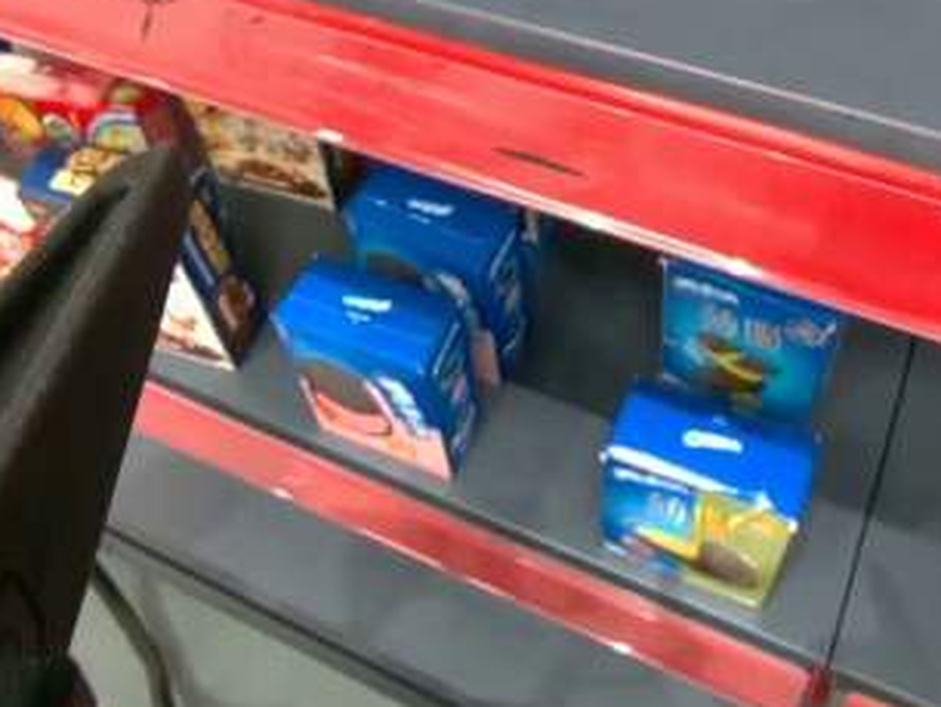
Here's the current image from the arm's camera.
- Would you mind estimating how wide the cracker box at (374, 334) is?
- About 122 millimetres
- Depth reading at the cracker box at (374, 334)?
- About 537 millimetres
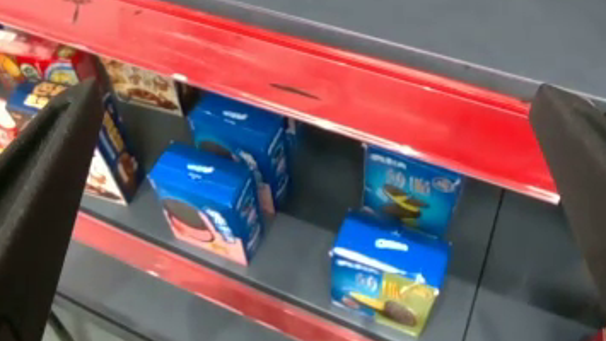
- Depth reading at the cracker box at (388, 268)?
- About 475 millimetres
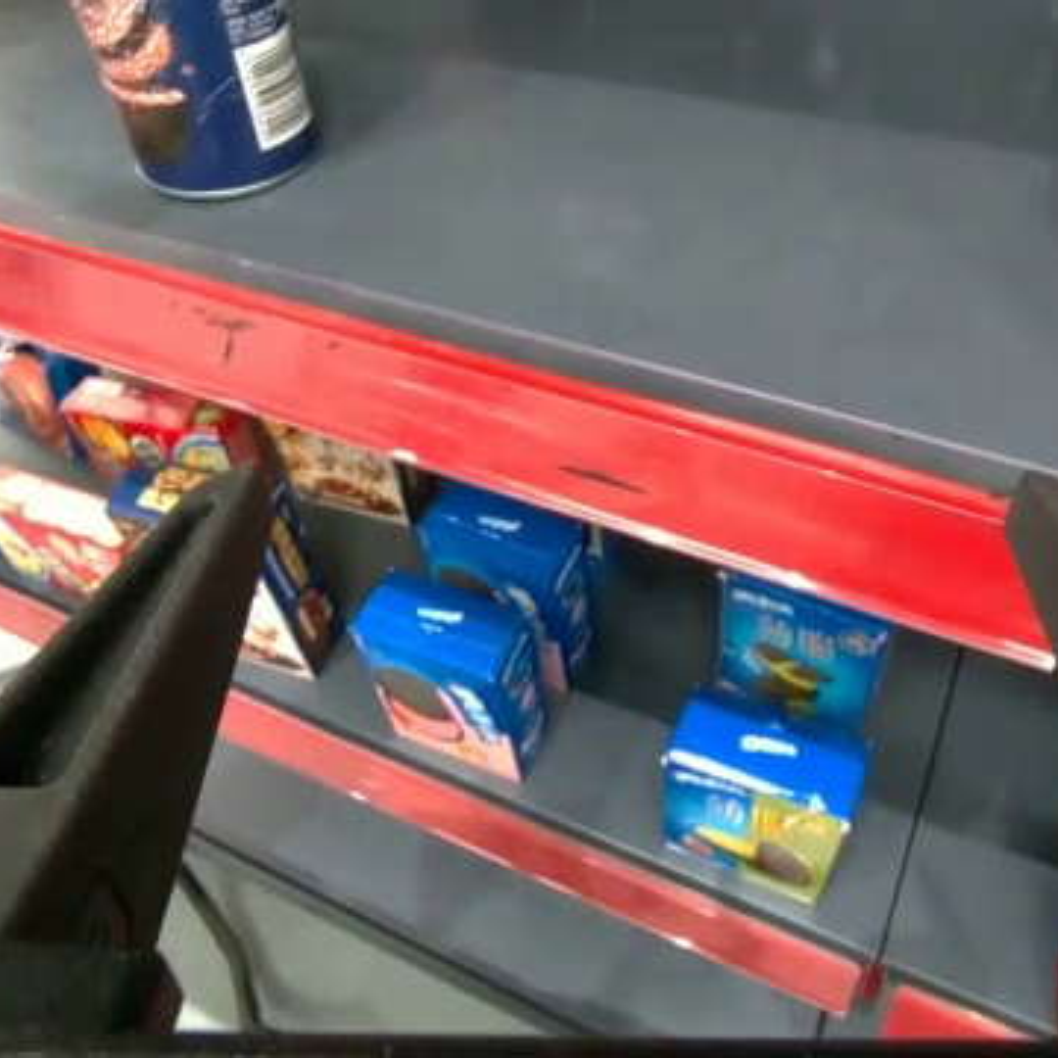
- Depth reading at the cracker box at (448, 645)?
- About 537 millimetres
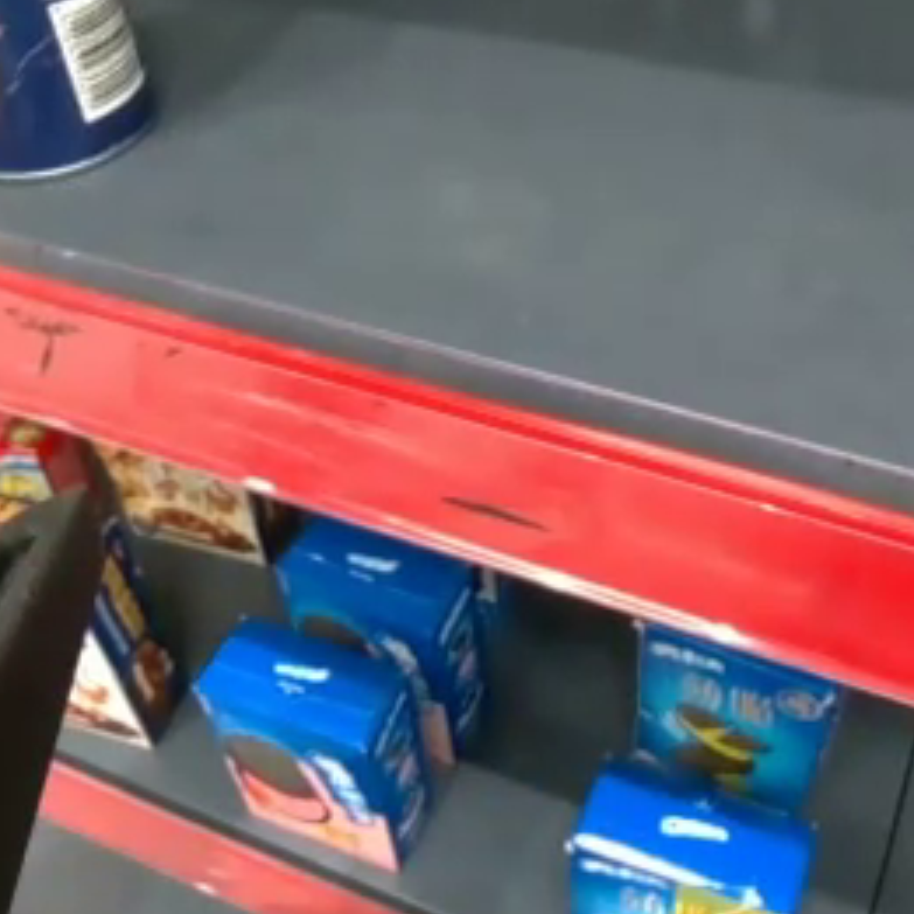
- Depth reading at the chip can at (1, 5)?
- About 292 millimetres
